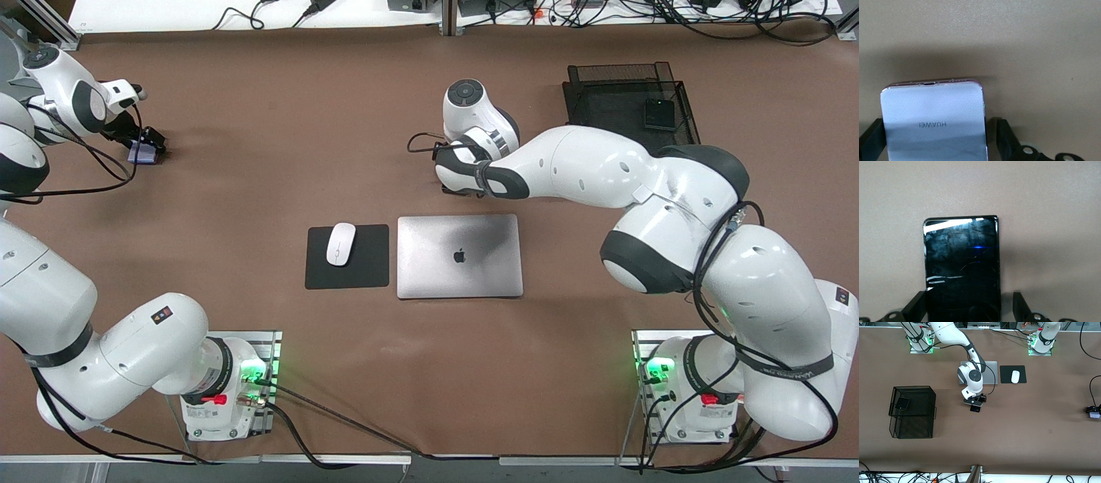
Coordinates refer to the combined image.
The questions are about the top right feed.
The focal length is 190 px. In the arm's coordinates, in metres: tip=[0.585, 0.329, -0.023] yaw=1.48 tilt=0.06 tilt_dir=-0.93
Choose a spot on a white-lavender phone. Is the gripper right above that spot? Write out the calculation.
White-lavender phone: at (933, 118)
Spot straight below the gripper: (942, 123)
Error right in the image ~ -0.002 m
Error up in the image ~ 0.022 m
Image right, in the arm's axes = (cos(yaw), sin(yaw)) = (cos(1.48), sin(1.48)) = (0.091, 0.996)
Image up, in the arm's axes = (-sin(yaw), cos(yaw)) = (-0.996, 0.091)
Move = error right * image right + error up * image up = -0.002 * (0.091, 0.996) + 0.022 * (-0.996, 0.091) = (-0.022, 0.000) m
New position = tip + move = (0.585, 0.329) + (-0.022, 0.000) = (0.563, 0.329) m
Distance to move = sqrt((-0.022)**2 + 0.000**2) = 0.022 m
Lined up (within 0.02 m)? 0.022 >= 0.02, so no
